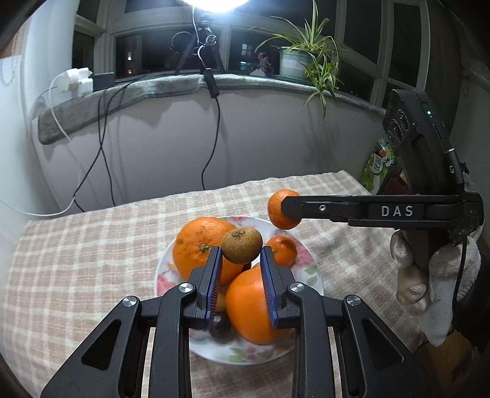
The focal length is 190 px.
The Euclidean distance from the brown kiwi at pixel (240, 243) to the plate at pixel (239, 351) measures 10.7 cm.
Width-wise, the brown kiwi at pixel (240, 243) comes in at 2.7 cm.
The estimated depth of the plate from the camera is 13.0 cm.
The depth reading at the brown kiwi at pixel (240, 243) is 11.6 cm.
